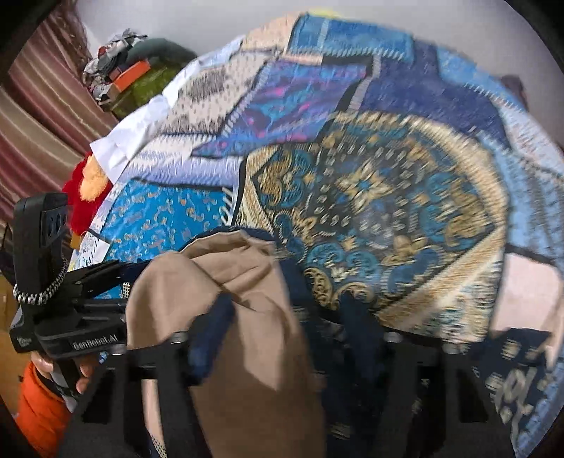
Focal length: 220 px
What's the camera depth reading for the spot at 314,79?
around 305mm
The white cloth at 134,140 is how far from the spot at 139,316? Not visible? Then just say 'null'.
around 492mm
